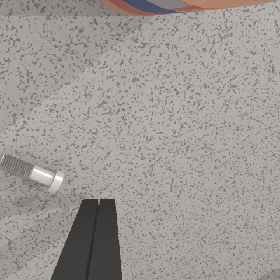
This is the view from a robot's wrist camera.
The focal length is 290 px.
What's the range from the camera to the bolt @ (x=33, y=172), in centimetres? Roughly 11.3 cm from the viewpoint.
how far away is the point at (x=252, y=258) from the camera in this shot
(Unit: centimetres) About 18.2 cm from the camera.
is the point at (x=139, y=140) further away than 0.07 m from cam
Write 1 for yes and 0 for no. 1
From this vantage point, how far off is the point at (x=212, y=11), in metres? I'd estimate 0.118 m.
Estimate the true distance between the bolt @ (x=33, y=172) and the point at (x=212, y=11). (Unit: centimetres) Around 9.7 cm, point to point.
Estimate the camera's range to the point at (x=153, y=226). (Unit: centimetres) The point at (x=153, y=226) sits about 15.1 cm away.
